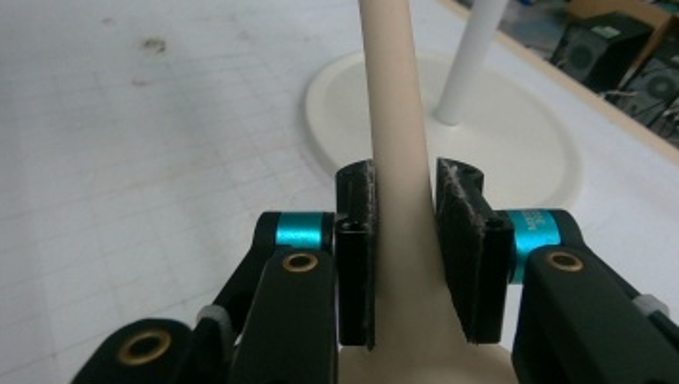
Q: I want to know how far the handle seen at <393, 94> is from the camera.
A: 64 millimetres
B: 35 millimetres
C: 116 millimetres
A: C: 116 millimetres
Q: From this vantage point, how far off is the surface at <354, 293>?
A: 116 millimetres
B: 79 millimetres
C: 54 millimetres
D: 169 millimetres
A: B: 79 millimetres
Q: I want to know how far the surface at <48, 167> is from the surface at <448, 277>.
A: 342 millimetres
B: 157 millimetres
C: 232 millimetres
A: C: 232 millimetres
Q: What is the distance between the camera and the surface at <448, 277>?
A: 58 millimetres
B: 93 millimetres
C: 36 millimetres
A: B: 93 millimetres
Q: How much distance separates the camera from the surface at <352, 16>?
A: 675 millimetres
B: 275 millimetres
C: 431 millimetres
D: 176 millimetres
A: C: 431 millimetres
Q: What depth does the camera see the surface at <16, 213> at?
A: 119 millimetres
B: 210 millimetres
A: B: 210 millimetres
